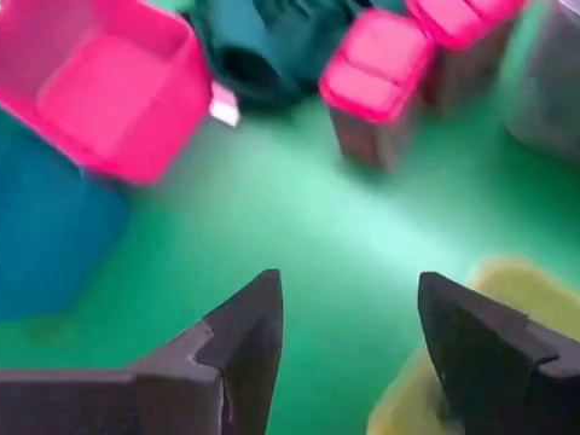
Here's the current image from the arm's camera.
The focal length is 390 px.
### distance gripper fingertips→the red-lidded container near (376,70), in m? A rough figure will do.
Around 0.16 m, I'd say.

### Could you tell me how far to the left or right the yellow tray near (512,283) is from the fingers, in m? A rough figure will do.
Looks like 0.09 m to the right.

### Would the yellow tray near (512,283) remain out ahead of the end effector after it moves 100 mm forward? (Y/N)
N

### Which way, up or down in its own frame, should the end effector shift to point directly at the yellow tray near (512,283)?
Shift down.

